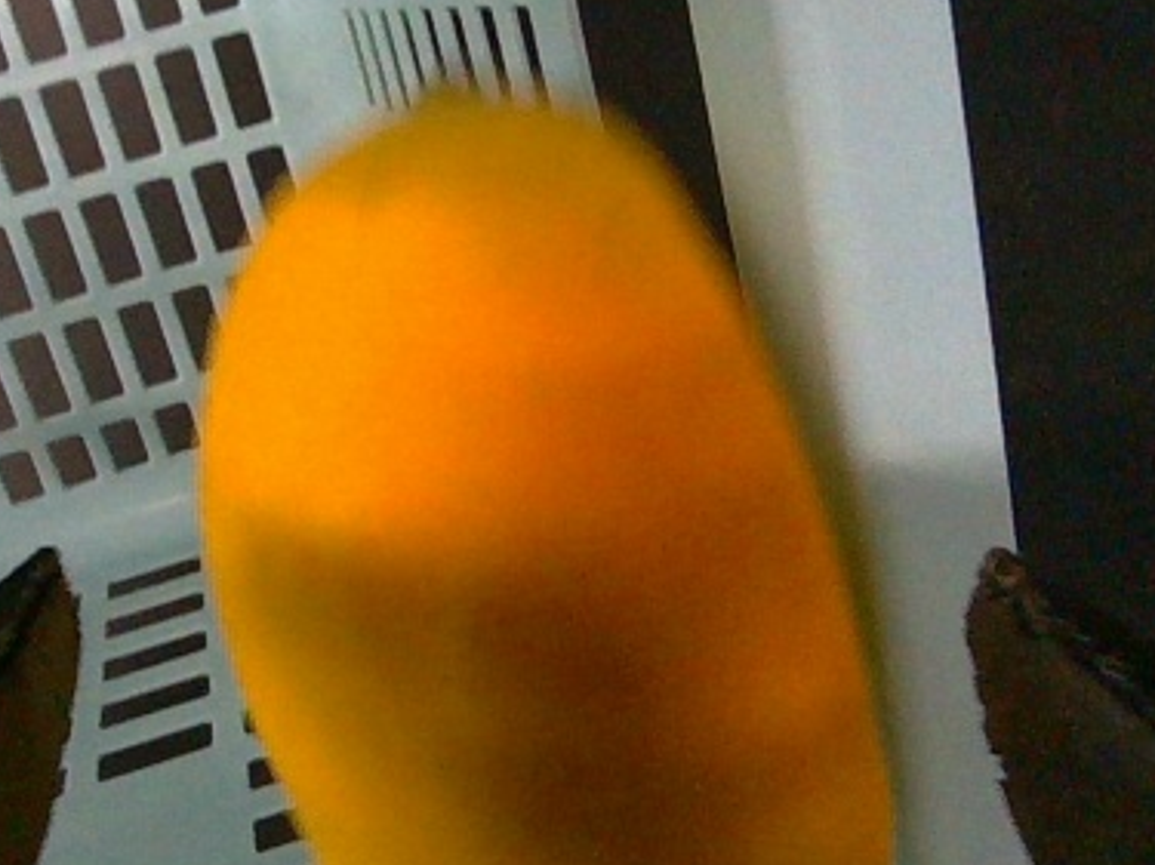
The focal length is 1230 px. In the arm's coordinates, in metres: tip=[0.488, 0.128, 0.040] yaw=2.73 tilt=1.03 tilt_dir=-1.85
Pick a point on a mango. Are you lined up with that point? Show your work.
Mango: pixel (534, 598)
Spot straight below the gripper: (508, 613)
Gap right in the image ≈ 0.003 m
Gap up in the image ≈ 0.001 m
Image right, in the arm's axes = (cos(yaw), sin(yaw)) = (cos(2.73), sin(2.73)) = (-0.916, 0.400)
Image up, in the arm's axes = (-sin(yaw), cos(yaw)) = (-0.400, -0.916)
Move = gap right × image right + gap up × image up = 0.003 × (-0.916, 0.400) + 0.001 × (-0.400, -0.916) = (-0.003, 0.000) m
New position = tip + move = (0.488, 0.128) + (-0.003, 0.000) = (0.485, 0.128) m
Length of the move = √((-0.003)² + 0.000²) = 0.003 m
Lined up (within 0.02 m)? 0.003 < 0.02, so yes
